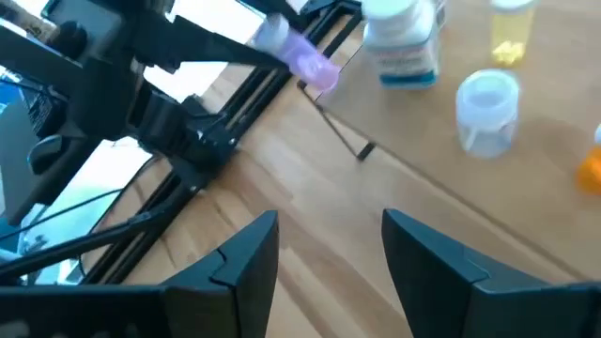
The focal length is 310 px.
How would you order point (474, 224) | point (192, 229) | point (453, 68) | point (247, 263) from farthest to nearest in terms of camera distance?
point (192, 229)
point (474, 224)
point (453, 68)
point (247, 263)

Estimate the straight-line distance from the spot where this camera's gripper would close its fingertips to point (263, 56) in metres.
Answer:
0.16

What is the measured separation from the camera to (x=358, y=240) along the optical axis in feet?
1.27

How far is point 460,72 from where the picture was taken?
24.9cm

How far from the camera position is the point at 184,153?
506 mm

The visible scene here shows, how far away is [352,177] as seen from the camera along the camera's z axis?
0.42 meters

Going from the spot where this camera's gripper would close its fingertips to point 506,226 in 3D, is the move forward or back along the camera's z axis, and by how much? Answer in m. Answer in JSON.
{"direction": "forward", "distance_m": 0.088}

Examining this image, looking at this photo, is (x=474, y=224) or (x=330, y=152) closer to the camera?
(x=474, y=224)

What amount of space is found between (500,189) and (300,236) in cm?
27.5

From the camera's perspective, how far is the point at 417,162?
239 mm

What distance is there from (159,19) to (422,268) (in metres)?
0.20

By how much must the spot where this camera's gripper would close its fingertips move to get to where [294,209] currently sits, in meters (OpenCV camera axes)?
(-0.027, 0.041, 0.340)

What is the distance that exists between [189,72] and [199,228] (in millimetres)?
393

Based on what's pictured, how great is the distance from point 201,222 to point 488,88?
47.5cm

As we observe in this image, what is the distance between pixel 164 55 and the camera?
0.642ft

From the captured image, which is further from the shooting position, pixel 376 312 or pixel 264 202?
pixel 264 202

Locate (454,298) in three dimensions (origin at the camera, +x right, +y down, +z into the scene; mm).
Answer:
(32, 27, 64)

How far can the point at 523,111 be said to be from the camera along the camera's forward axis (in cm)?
21.7

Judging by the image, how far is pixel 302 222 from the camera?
43.5cm

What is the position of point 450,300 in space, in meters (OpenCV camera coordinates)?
(0.032, 0.029, 0.066)

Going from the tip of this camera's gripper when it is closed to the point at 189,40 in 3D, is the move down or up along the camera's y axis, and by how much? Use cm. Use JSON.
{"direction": "up", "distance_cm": 10.2}

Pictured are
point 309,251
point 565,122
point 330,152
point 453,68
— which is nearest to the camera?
point 565,122

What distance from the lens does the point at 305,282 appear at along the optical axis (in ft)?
1.31

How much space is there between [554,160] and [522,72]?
7.3 cm

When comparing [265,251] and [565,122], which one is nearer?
[265,251]

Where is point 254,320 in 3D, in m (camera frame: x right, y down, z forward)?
(-0.012, 0.036, 0.072)

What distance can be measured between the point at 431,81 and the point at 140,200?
0.60 metres
